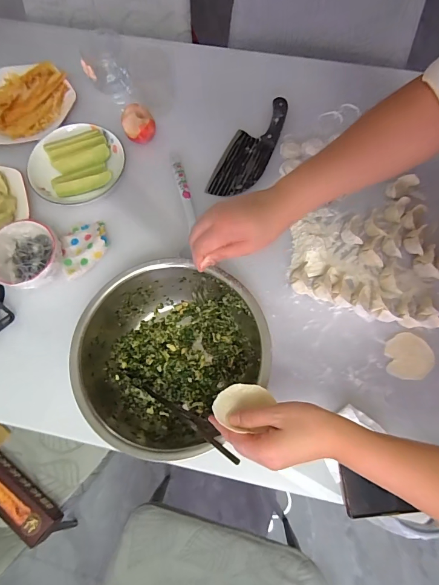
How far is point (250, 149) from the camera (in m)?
0.672
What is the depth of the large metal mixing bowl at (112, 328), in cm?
51.4
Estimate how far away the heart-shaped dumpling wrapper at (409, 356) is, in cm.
55.8
